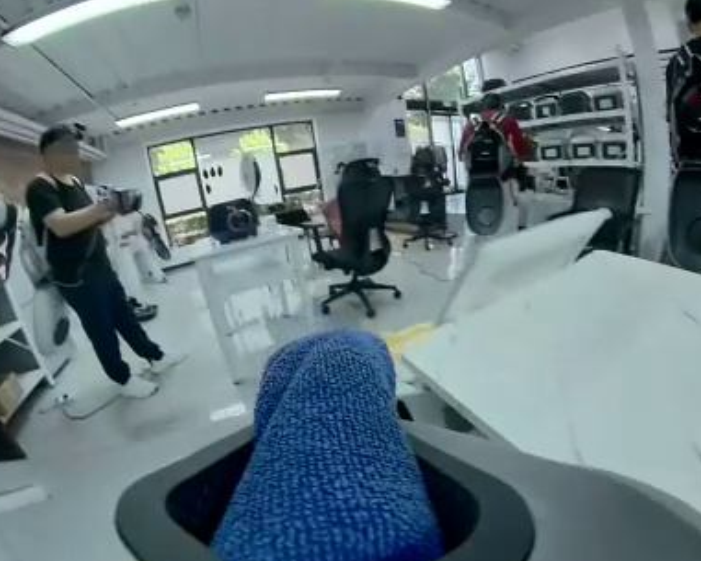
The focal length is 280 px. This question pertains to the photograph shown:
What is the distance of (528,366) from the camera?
0.297 m

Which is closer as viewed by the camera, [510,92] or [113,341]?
[113,341]

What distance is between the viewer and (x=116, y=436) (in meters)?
1.079

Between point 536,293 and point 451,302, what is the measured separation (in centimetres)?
21.4

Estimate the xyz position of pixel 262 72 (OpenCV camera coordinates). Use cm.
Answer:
(-115.5, -285.0, 315.4)

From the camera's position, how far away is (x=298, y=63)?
3.300 meters

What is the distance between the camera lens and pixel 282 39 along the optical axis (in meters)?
2.605

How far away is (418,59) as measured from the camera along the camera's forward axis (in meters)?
3.715

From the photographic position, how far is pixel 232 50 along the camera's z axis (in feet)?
8.442

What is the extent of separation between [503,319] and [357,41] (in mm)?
4048

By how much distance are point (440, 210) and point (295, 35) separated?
2.869 meters

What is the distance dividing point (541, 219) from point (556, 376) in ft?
7.866

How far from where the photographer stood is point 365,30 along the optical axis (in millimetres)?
2697

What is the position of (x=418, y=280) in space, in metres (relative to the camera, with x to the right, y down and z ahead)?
(0.671, -0.002, 2.705)

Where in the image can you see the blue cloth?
(328, 396)

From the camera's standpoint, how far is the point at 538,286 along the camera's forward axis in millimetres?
494

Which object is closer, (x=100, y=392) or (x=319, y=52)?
(x=100, y=392)

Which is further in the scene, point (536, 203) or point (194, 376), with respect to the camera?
point (536, 203)
